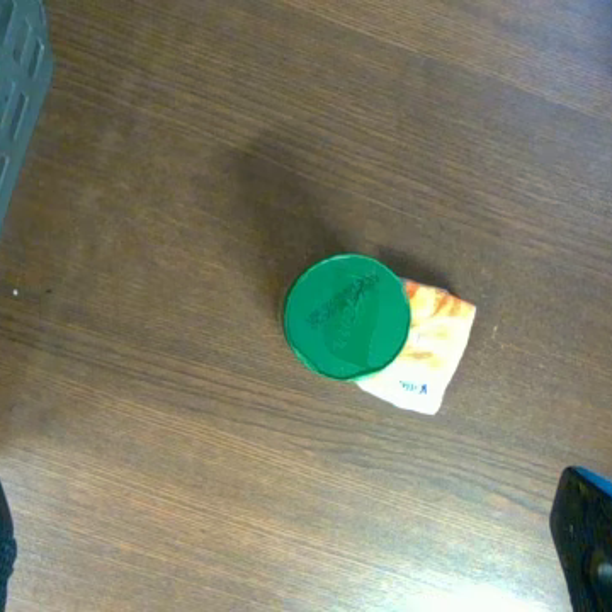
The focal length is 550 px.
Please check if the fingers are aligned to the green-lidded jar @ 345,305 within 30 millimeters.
no

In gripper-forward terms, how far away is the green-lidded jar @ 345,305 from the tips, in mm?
187 millimeters or so.

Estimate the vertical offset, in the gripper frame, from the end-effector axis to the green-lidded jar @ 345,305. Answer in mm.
The gripper should go 52 millimeters down.

